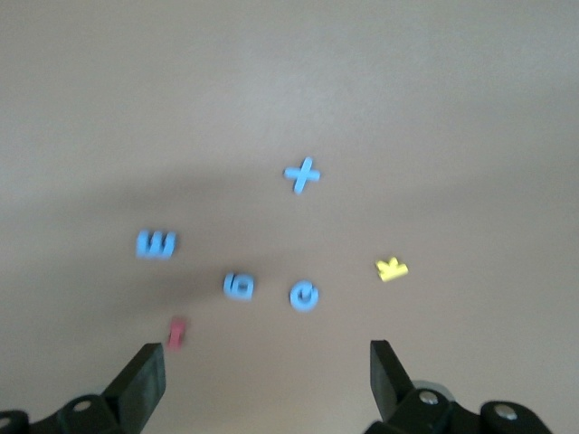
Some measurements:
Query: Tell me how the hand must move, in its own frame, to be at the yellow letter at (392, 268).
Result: right by 0.128 m, down by 0.024 m and forward by 0.233 m
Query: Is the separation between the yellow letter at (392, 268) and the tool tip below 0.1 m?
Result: no
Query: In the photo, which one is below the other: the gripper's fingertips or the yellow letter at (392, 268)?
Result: the gripper's fingertips
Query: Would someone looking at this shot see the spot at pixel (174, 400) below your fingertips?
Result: yes
